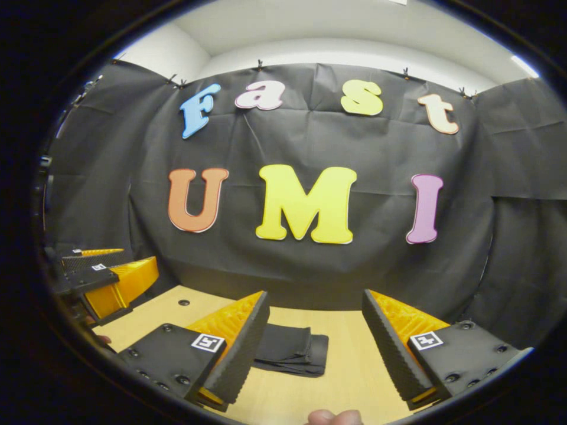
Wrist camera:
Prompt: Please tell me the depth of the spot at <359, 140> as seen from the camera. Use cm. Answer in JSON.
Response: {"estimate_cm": 68.4}

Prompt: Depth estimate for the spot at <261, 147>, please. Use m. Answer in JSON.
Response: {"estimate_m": 0.742}

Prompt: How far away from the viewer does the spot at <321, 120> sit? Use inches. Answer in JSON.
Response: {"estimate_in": 28.0}

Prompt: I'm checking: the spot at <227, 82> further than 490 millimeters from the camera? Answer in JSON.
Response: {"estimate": true}

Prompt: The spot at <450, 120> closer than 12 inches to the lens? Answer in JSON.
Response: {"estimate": false}

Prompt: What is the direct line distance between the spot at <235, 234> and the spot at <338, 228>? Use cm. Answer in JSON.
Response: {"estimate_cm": 40.3}

